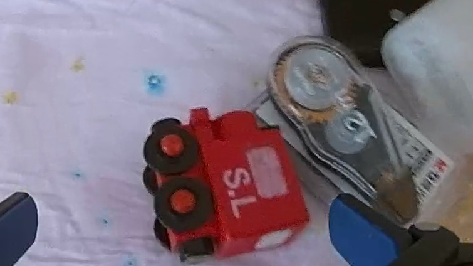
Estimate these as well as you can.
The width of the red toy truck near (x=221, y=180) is 4.7 centimetres.
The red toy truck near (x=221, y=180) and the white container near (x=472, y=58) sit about 10.7 centimetres from each other.
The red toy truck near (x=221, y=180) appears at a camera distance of 15.1 centimetres.
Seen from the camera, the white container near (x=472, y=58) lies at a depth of 15.5 centimetres.
